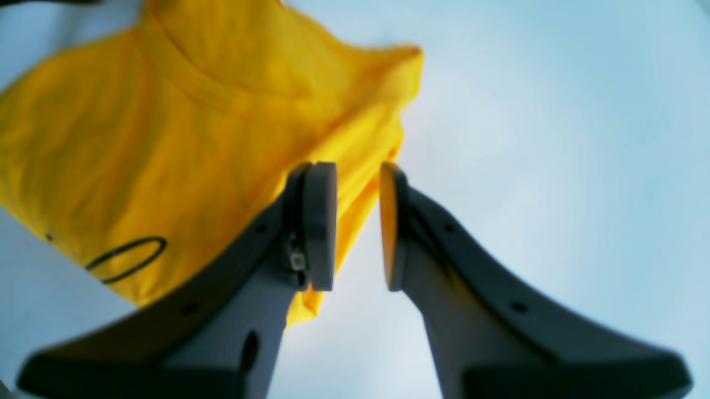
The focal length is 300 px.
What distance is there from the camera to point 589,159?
0.24 m

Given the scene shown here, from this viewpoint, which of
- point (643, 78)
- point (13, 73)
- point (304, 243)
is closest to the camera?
point (304, 243)

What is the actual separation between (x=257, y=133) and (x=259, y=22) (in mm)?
71

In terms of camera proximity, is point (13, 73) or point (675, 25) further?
point (675, 25)

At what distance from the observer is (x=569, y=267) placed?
23.3 centimetres

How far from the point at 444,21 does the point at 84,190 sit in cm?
26.5

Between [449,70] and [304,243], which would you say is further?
[449,70]

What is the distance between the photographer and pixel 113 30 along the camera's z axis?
0.634 ft

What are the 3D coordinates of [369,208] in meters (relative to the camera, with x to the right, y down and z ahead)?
(0.010, 0.006, 0.210)

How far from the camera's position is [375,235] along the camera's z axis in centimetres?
21.3

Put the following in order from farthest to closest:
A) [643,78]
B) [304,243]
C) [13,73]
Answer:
[643,78] → [13,73] → [304,243]

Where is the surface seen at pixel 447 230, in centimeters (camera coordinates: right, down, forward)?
(2.5, 0.8, 8.2)

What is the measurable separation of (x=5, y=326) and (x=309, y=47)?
258 mm

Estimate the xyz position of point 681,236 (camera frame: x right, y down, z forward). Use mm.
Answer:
(274, 31, 251)

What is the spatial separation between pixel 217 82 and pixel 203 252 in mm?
106

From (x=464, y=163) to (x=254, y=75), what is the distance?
0.16 meters

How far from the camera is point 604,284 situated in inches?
9.33

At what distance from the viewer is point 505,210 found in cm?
22.8

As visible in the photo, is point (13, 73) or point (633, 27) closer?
point (13, 73)

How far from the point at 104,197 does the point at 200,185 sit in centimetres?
5.2

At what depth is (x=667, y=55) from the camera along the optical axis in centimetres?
25.8

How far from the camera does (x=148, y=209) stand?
0.18 meters

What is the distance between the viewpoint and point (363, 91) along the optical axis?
0.21 m
